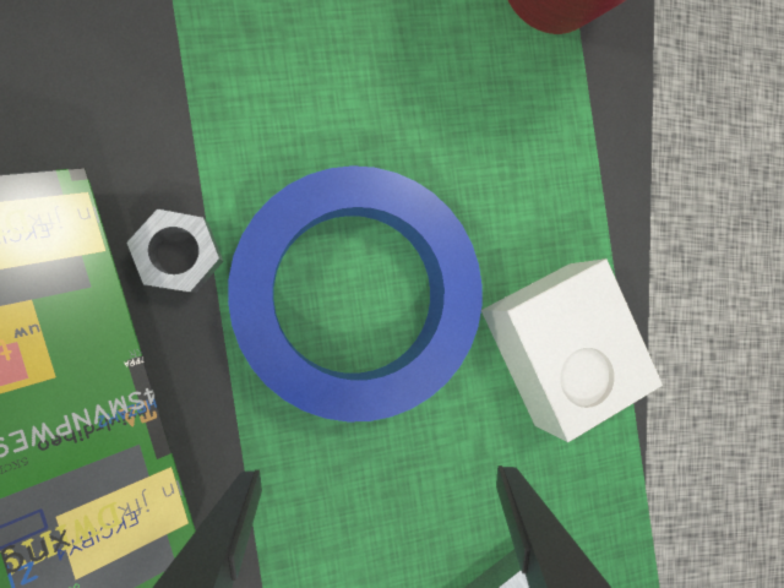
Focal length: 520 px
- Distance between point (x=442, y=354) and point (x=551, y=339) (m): 0.050
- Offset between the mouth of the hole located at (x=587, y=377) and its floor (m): 0.004
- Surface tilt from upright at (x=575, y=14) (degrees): 9
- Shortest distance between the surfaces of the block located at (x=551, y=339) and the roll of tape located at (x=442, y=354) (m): 0.009
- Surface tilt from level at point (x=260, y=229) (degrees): 0
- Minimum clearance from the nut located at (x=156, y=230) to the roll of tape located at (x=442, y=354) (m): 0.006
